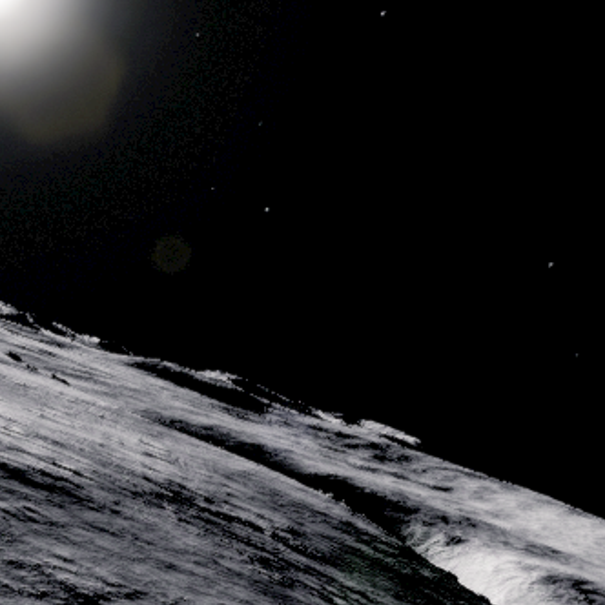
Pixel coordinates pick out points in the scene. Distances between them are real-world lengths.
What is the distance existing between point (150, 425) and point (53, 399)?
8.47 meters

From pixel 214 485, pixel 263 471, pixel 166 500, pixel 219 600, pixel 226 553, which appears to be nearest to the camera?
pixel 219 600

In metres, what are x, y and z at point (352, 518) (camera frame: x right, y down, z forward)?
(2.82, 13.39, 35.77)

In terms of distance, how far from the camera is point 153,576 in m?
12.2

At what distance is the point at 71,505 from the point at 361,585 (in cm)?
1236

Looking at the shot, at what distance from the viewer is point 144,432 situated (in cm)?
3368

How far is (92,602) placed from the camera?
9532 mm

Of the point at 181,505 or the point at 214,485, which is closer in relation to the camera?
the point at 181,505

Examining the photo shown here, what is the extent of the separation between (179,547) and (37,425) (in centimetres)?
1028

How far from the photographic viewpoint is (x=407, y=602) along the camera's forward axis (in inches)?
909

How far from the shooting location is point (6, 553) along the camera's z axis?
9.72 metres

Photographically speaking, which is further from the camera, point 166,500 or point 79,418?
point 79,418

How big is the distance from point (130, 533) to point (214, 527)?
5.20 meters

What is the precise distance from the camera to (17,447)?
17.1 metres

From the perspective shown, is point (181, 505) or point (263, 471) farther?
point (263, 471)

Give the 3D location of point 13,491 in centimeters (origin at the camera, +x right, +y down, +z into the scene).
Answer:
(-698, 460, 1297)

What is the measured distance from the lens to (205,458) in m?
32.8

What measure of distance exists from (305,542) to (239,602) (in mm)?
10822

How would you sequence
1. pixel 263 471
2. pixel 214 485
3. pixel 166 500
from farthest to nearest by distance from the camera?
pixel 263 471
pixel 214 485
pixel 166 500

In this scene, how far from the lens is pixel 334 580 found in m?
20.4

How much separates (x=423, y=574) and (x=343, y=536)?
496 cm

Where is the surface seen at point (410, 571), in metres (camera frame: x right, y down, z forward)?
(5.12, 13.40, 29.11)

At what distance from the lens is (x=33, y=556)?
10143mm
